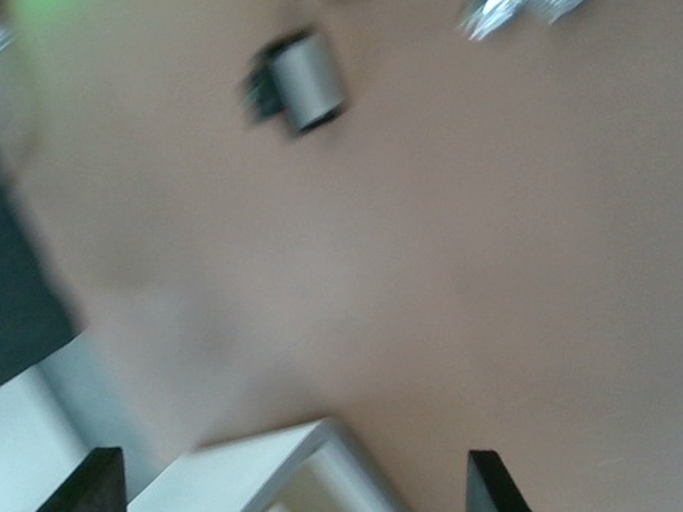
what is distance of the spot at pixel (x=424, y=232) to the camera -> 334mm
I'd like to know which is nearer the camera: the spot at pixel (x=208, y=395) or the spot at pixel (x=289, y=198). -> The spot at pixel (x=289, y=198)
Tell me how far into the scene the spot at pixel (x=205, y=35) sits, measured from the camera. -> 366mm
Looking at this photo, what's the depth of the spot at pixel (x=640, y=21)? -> 220mm
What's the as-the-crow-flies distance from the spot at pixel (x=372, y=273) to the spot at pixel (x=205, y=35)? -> 184mm
